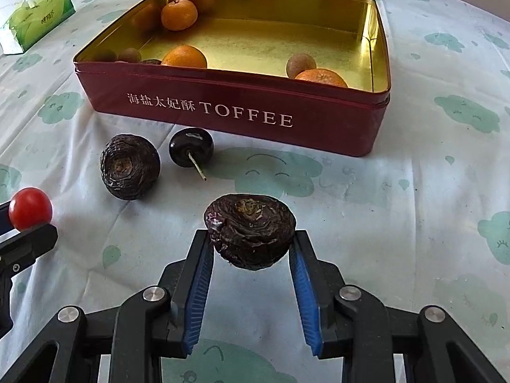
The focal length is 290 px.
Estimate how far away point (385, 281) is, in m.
0.13
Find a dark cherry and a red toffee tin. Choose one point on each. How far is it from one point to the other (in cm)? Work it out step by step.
Dark cherry: at (191, 146), depth ≈ 16.9 cm
Red toffee tin: at (252, 113), depth ≈ 17.8 cm
Gap across the image ≈ 4.2 cm
Depth gap = 17.8 − 16.9 = 0.9 cm
Total distance = √(gap across the image² + depth gap²) = √(4.2² + 0.9²) = 4.3 cm
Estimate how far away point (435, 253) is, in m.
0.14
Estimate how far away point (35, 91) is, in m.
0.26
